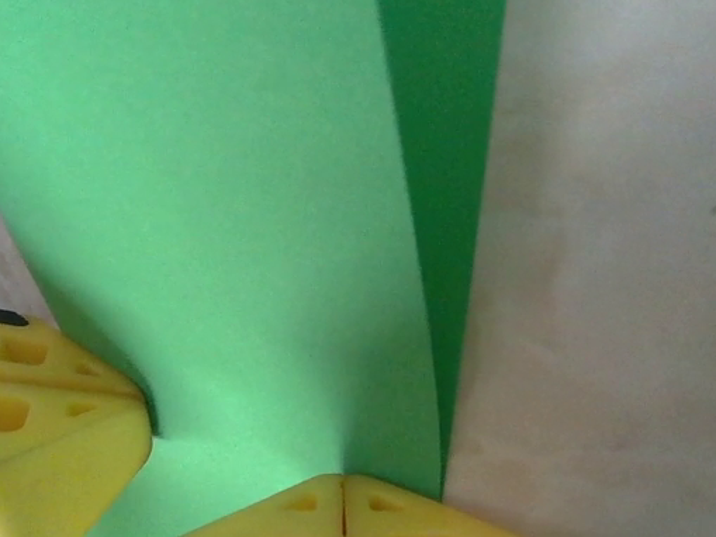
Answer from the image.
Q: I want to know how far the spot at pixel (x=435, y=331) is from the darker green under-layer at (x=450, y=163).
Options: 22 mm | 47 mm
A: 22 mm
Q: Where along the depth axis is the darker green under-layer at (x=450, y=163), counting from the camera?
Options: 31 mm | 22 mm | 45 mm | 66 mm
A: 66 mm
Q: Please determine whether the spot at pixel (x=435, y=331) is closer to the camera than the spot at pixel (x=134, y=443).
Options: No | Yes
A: Yes
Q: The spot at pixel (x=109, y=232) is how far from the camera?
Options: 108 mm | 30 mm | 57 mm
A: 108 mm
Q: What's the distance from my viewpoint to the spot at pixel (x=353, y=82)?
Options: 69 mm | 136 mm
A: 69 mm
